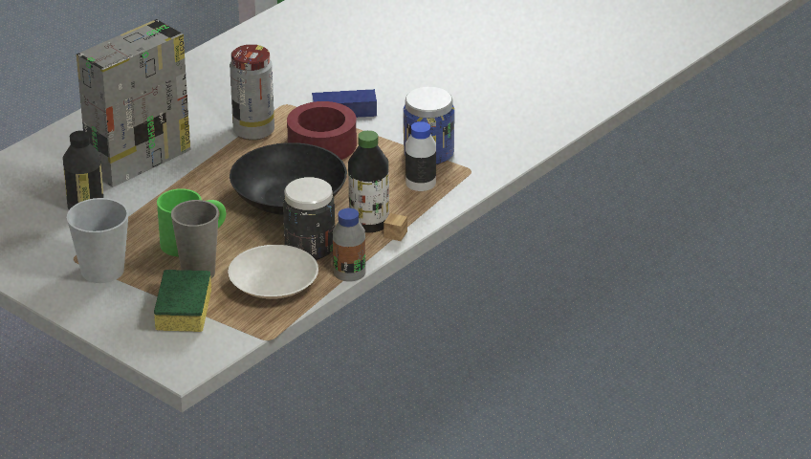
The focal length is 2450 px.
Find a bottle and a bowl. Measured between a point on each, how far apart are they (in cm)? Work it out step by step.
Bottle: at (369, 182), depth ≈ 366.9 cm
Bowl: at (273, 271), depth ≈ 363.1 cm
Offset in the image plane ≈ 19.4 cm
Depth offset = 366.9 - 363.1 = 3.8 cm
Straight-line distance = sqrt(offset in the image plane^2 + depth offset^2) = sqrt(19.4^2 + 3.8^2) = 19.8 cm
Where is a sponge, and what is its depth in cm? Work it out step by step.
Location: (183, 300)
Edge pixels: (157, 299), (209, 301)
Apparent size = sqrt((209 - 157)^2 + (301 - 299)^2) = 52 px
True size ≈ 7.4 cm
Depth = focal length * true size / apparent size = 2450 * 7.4 / 52 = 348.7 cm
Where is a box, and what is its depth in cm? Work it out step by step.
Location: (135, 99)
Edge pixels: (128, 31), (141, 173)
Apparent size = sqrt((141 - 128)^2 + (173 - 31)^2) = 143 px
True size ≈ 22.8 cm
Depth = focal length * true size / apparent size = 2450 * 22.8 / 143 = 390.6 cm
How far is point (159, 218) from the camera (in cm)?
365.4
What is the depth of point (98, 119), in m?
3.774
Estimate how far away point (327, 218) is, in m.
3.626
